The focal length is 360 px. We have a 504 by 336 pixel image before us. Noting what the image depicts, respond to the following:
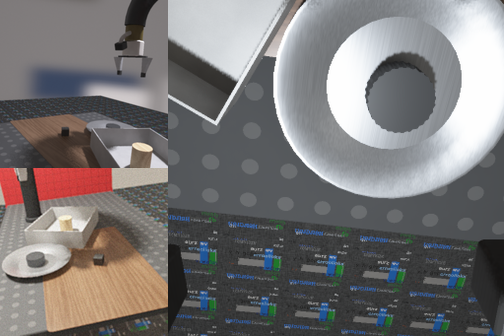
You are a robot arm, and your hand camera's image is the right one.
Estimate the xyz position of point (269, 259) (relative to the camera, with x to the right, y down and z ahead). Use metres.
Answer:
(-0.272, 0.373, 1.525)

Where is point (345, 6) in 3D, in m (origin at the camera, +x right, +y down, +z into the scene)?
(0.008, -0.132, 0.286)

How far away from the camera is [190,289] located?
1.593 meters

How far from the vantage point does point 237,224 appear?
144.5 centimetres

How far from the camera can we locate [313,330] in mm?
1715

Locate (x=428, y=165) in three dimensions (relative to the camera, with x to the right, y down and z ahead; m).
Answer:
(0.090, -0.003, 0.353)

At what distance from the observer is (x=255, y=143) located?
35.4 cm

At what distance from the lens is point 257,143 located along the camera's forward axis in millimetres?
354

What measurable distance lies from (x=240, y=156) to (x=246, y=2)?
145 millimetres

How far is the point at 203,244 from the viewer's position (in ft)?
4.872

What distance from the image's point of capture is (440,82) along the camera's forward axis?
324mm

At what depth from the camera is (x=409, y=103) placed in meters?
0.304

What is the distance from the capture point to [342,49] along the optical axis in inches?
12.18
